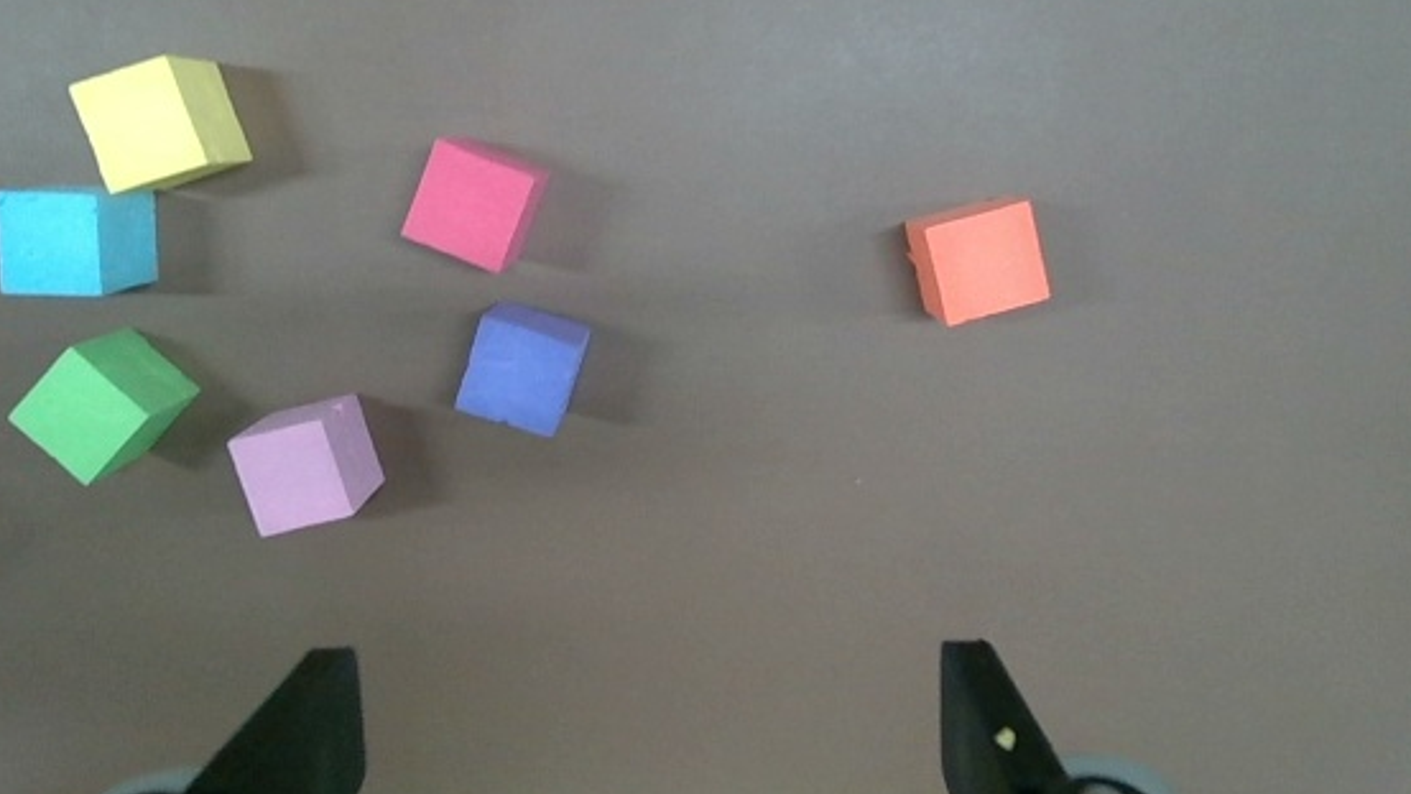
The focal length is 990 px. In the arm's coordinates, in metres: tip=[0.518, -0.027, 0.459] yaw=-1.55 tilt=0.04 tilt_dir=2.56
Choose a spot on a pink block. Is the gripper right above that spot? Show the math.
Pink block: pixel (475, 197)
Going straight down, the gripper lands at: (710, 281)
Error right in the image ≈ -0.130 m
Error up in the image ≈ 0.058 m
Image right, in the arm's axes = (cos(yaw), sin(yaw)) = (cos(-1.55), sin(-1.55)) = (0.021, -1.000)
Image up, in the arm's axes = (-sin(yaw), cos(yaw)) = (1.000, 0.021)
Move = error right · image right + error up · image up = -0.130 · (0.021, -1.000) + 0.058 · (1.000, 0.021) = (0.055, 0.131) m
New position = tip + move = (0.518, -0.027) + (0.055, 0.131) = (0.573, 0.104) m
Length of the move = √(0.055² + 0.131²) = 0.142 m
Lined up (within 0.02 m)? 0.142 ≥ 0.02, so no
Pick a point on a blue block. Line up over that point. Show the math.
Blue block: pixel (526, 351)
Going straight down, the gripper lands at: (710, 281)
Error right in the image ≈ -0.106 m
Error up in the image ≈ -0.032 m
Image right, in the arm's axes = (cos(yaw), sin(yaw)) = (cos(-1.55), sin(-1.55)) = (0.021, -1.000)
Image up, in the arm's axes = (-sin(yaw), cos(yaw)) = (1.000, 0.021)
Move = error right · image right + error up · image up = -0.106 · (0.021, -1.000) + (-0.032) · (1.000, 0.021) = (-0.034, 0.105) m
New position = tip + move = (0.518, -0.027) + (-0.034, 0.105) = (0.484, 0.078) m
Length of the move = √((-0.034)² + 0.105²) = 0.110 m
Lined up to begin with (within 0.02 m)? 0.110 ≥ 0.02, so no
